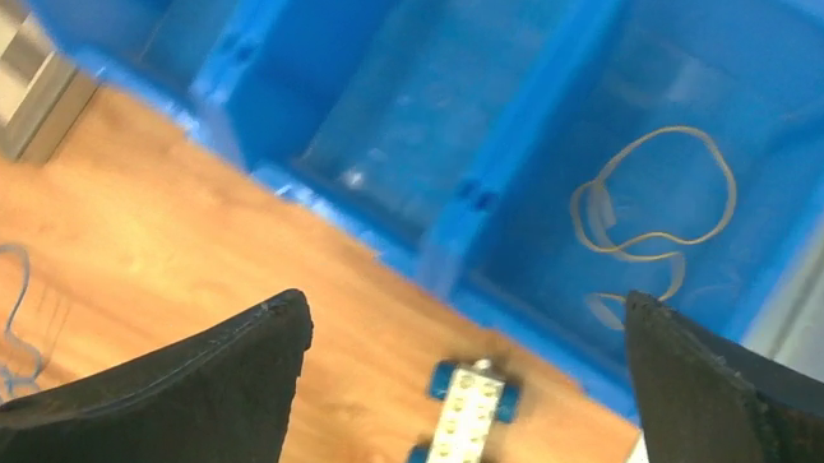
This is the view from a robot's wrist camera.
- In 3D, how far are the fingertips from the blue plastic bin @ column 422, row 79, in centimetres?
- About 28.1 centimetres
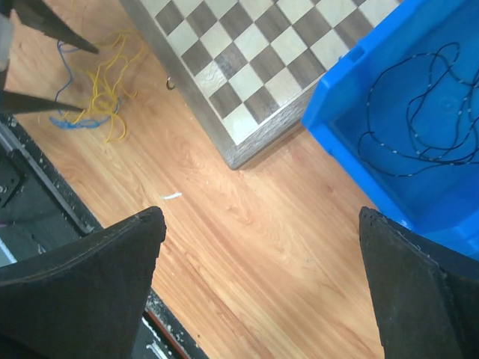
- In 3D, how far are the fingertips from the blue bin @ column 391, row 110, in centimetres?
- About 23.2 centimetres
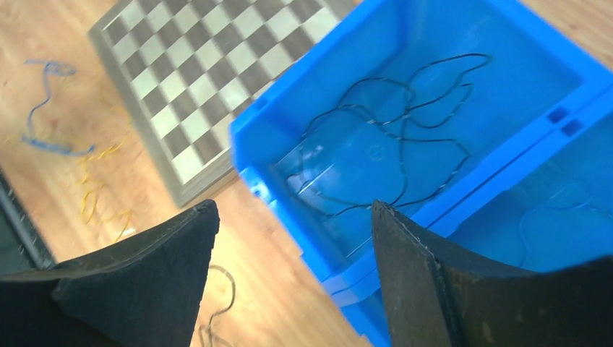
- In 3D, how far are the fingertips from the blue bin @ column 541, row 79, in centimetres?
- About 19.9 centimetres
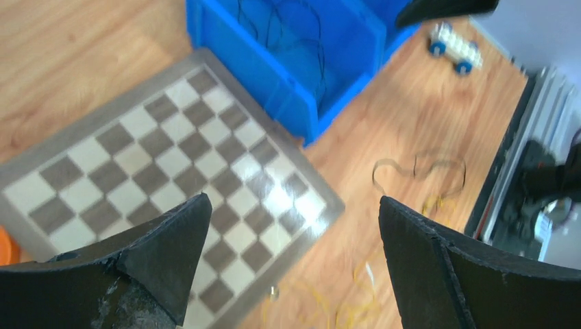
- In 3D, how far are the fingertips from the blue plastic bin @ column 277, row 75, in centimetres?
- About 20.4 centimetres
